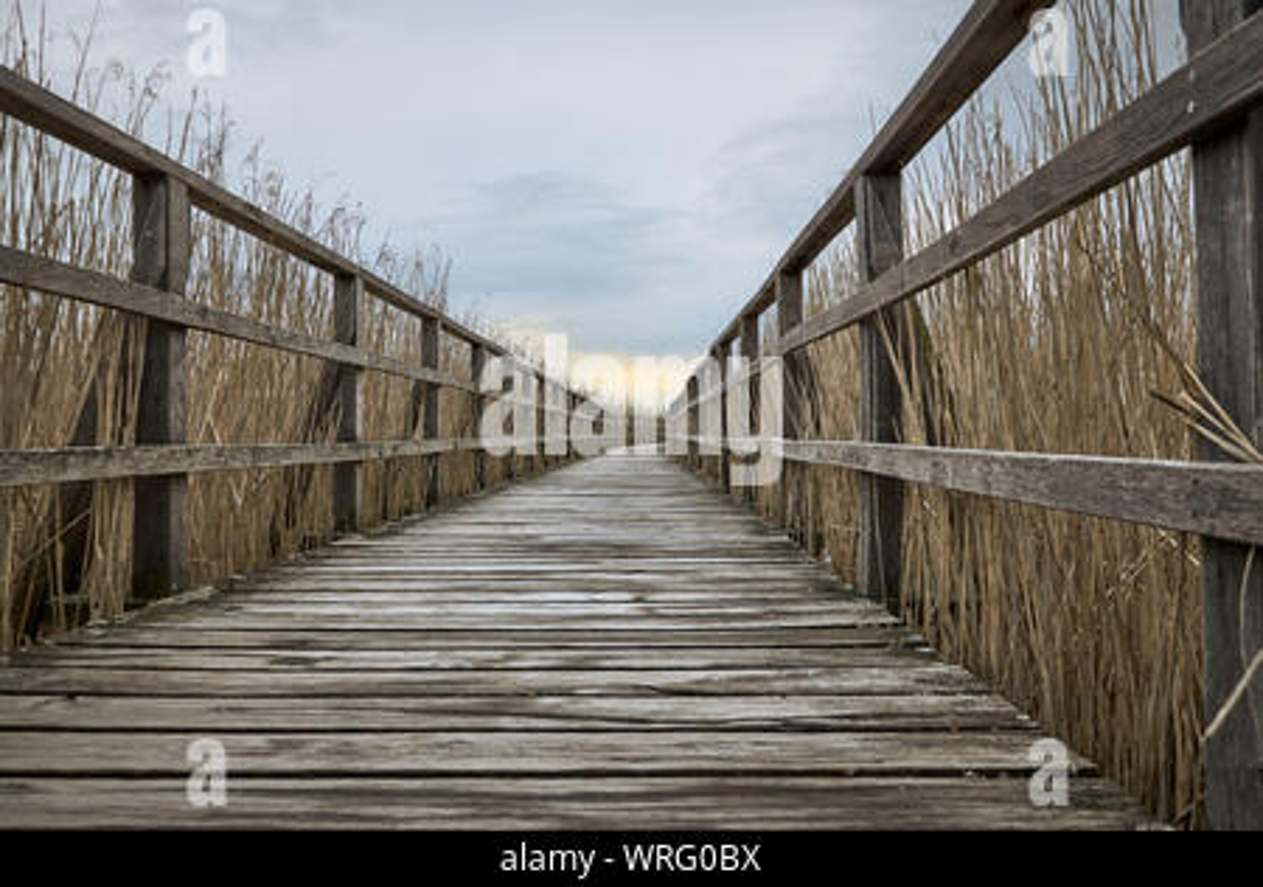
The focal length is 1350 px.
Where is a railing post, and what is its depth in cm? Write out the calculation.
Pixel: (879, 391)
Endpoints: (879, 178), (896, 610)
Size in the image = √((896 - 879)² + (610 - 178)²) = 432 px
Physical size ≈ 99.7 cm
Depth = focal length · physical size / size in the image = 1350 · 99.7 / 432 = 311.6 cm
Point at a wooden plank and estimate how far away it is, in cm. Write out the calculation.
Pixel: (478, 655)
Endpoints: (7, 663), (924, 655)
Size in the image = √((924 - 7)² + (663 - 655)²) = 917 px
Physical size ≈ 181.6 cm
Depth = focal length · physical size / size in the image = 1350 · 181.6 / 917 = 267.4 cm
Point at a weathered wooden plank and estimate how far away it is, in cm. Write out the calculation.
Pixel: (489, 638)
Endpoints: (60, 638), (902, 638)
Size in the image = 902 - 60 = 842 px
Physical size ≈ 177.6 cm
Depth = focal length · physical size / size in the image = 1350 · 177.6 / 842 = 284.8 cm
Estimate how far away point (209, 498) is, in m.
3.458
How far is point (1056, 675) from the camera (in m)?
2.203
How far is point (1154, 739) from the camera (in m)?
1.979
